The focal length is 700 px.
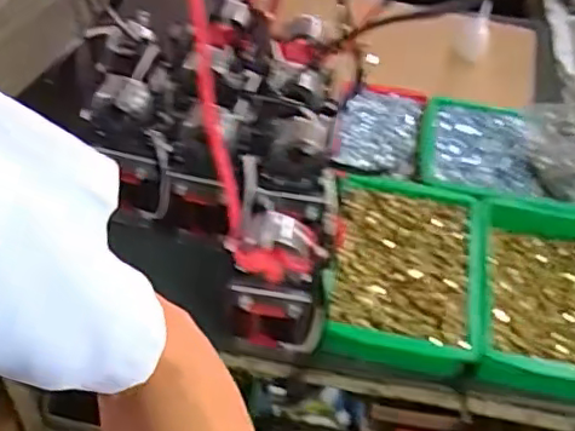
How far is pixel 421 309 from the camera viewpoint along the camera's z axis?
2.705ft

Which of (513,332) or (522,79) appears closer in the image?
(513,332)

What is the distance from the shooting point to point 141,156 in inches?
32.83

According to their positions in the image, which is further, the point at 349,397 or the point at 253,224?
the point at 349,397

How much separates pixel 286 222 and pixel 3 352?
41.1 cm

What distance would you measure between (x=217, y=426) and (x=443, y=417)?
87.7 cm

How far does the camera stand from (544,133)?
98.2cm

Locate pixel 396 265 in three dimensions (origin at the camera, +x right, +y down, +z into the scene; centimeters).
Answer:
(13.1, 6.1, 85.9)

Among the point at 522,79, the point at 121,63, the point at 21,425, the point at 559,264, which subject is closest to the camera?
the point at 121,63

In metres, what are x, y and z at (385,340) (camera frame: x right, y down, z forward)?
(0.110, 0.141, 0.797)

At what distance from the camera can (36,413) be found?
1.018m

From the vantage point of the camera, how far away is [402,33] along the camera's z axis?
1.162 m

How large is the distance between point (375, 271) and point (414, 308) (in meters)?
0.063

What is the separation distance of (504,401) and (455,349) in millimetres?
105

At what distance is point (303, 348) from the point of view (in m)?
0.806

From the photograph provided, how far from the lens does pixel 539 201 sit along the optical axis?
3.117ft

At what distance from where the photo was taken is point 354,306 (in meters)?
0.816

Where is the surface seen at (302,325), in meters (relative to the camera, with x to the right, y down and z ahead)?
(0.016, 0.120, 0.771)

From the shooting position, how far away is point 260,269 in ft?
2.308

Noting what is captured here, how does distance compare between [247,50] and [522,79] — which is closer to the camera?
[247,50]

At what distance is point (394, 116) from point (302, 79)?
24.2 centimetres

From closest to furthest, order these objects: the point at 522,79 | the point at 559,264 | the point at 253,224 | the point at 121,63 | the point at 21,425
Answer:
1. the point at 253,224
2. the point at 121,63
3. the point at 559,264
4. the point at 21,425
5. the point at 522,79

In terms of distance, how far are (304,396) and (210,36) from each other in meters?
0.602
